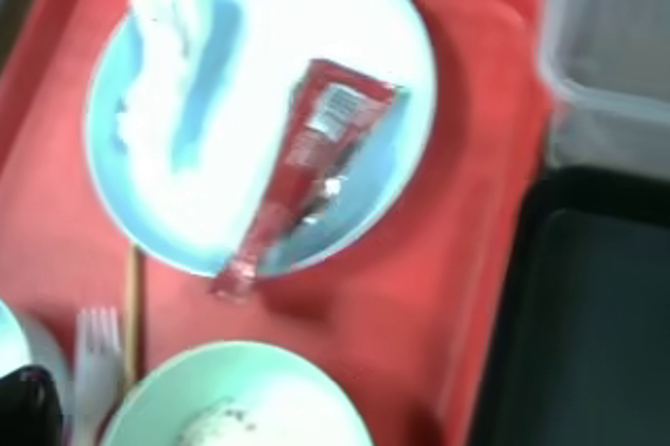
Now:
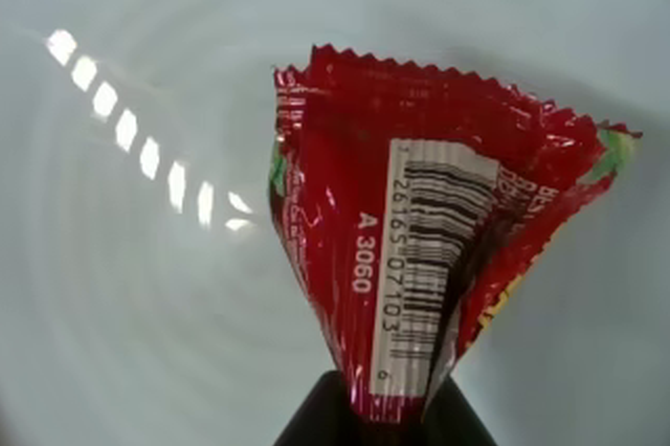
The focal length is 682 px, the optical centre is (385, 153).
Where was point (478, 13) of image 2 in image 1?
[348, 57]
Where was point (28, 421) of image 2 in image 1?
[147, 161]
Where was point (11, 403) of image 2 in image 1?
[143, 153]
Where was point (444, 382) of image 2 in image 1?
on the gripper
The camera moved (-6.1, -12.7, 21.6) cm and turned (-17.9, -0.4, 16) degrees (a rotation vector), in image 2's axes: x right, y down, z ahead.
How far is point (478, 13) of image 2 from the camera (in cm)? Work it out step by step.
In image 1: (348, 57)
Lens distortion: small
With the camera's turn undone = (348, 57) rotated by (17.9, 0.4, -16) degrees = (290, -160)
Shift in x = 290 - 478 = -188 px
Pixels from centre = 290 - 385 = -95 px
Depth = (focal length * move right - pixels from centre * move ahead) / shift = (682 * (-6.1) - (-95) * 21.6) / (-188) = (-4160.2 - (-2052)) / (-188) = -2108.2 / (-188) = 11.2 cm
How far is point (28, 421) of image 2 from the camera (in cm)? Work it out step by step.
In image 1: (147, 161)
Lens distortion: small
With the camera's turn undone = (147, 161) rotated by (17.9, 0.4, -16) degrees = (127, 13)
Shift in y = 13 - 421 = -408 px
Pixels from centre = 13 - 153 = -140 px
Depth = (focal length * move down - pixels from centre * move ahead) / shift = (682 * (-12.7) - (-140) * 21.6) / (-408) = (-8661.4 - (-3024)) / (-408) = -5637.4 / (-408) = 13.8 cm
